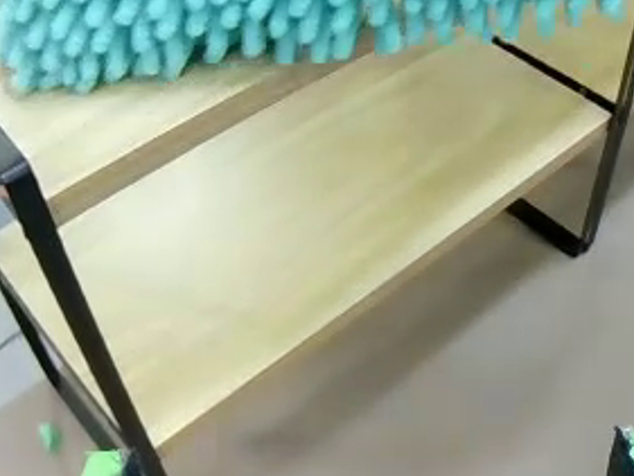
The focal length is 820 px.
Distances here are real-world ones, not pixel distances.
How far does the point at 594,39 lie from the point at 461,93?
5.30 inches

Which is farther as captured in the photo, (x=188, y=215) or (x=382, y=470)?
(x=382, y=470)

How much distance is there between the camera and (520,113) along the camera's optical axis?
56.6cm

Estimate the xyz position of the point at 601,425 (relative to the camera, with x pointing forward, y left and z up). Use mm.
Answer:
(574, -211, -140)

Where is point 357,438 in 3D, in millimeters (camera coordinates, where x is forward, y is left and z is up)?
(580, -28, -145)

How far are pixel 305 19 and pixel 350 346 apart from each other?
0.379 m

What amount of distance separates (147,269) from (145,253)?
13 millimetres

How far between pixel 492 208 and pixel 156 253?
213 millimetres

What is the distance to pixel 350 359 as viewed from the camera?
24.58 inches

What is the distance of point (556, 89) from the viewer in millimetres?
585

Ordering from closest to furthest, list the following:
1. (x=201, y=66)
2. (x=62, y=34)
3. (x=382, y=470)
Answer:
1. (x=62, y=34)
2. (x=201, y=66)
3. (x=382, y=470)

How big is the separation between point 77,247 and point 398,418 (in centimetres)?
26.0

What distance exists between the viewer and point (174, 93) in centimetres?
30.6

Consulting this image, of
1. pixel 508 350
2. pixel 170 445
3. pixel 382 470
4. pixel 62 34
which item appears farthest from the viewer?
pixel 508 350

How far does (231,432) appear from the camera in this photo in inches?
23.21

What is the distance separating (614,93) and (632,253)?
0.553 feet

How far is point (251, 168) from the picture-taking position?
542 millimetres

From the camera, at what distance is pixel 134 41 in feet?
0.978

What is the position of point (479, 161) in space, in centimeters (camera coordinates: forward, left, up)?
(53.6, -10.8, 5.1)

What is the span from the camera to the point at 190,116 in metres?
0.297

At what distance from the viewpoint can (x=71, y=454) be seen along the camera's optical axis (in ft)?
1.893

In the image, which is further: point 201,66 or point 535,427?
point 535,427

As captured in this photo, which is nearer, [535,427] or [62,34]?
[62,34]
